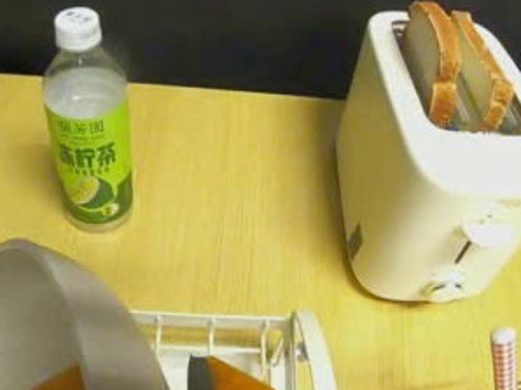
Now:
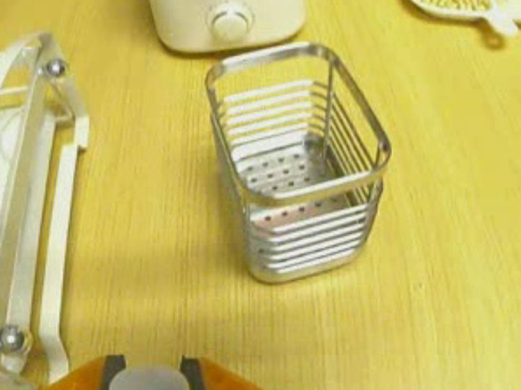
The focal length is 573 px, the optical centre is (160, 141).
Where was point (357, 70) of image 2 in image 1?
out of view
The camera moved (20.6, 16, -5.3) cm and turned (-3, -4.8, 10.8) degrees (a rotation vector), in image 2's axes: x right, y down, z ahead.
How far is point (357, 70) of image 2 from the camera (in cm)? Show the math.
Same point in image 1: out of view, so can't triangulate
Depth ≈ 41.0 cm
